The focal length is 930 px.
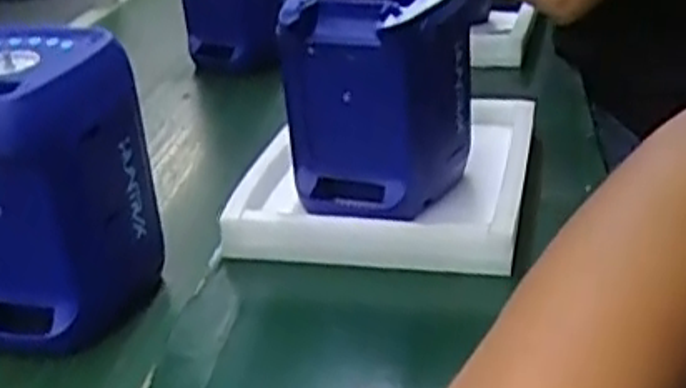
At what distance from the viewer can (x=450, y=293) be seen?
2.876ft

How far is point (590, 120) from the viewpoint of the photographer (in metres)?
1.32

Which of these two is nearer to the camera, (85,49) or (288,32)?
(85,49)

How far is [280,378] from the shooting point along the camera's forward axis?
0.77 metres

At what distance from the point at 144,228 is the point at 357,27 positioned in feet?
0.91

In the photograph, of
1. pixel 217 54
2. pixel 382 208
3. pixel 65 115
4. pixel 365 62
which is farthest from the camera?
pixel 217 54

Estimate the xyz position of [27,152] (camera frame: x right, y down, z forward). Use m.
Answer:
(-0.257, -0.034, 0.756)

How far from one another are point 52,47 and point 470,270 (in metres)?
0.44

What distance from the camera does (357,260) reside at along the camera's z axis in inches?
36.59

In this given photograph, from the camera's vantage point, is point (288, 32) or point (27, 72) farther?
point (288, 32)

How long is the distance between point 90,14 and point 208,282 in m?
1.39

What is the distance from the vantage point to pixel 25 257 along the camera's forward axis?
0.80 m

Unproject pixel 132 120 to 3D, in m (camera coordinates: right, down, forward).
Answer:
(-0.189, -0.066, 0.836)

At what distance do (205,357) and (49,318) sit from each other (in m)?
0.15

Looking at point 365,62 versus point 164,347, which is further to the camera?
point 365,62

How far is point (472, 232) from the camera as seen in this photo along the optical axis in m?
0.88

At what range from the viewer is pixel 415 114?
887 mm

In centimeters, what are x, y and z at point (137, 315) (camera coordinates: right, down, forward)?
(-18.4, 10.9, 83.1)

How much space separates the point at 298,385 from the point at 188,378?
0.293 feet

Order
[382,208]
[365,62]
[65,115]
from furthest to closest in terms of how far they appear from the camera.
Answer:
[382,208], [365,62], [65,115]

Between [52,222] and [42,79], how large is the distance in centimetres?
12.0

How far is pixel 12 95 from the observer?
74.2 cm

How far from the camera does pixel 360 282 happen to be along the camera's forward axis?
0.90m
